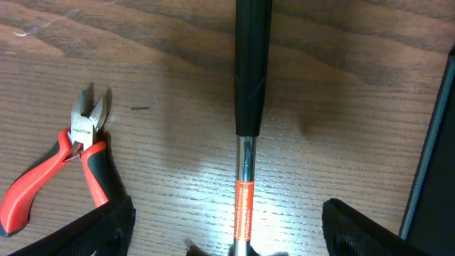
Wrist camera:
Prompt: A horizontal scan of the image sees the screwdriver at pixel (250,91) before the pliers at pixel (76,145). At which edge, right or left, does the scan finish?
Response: left

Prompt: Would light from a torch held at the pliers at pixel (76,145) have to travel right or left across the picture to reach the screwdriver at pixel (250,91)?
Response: right

